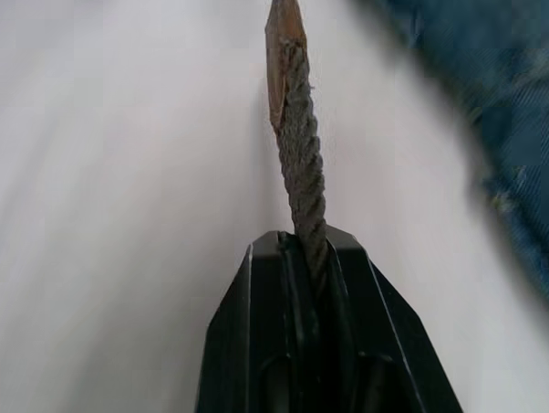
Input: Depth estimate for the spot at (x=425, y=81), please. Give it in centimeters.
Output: 15.7 cm
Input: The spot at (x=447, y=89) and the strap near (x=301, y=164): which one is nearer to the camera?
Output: the strap near (x=301, y=164)
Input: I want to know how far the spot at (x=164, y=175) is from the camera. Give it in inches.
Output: 5.9 in
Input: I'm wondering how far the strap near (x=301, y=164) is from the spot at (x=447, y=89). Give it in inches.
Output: 4.5 in
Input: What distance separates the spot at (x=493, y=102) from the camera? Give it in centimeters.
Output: 13.7 cm
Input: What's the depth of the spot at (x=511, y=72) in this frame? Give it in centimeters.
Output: 13.7 cm
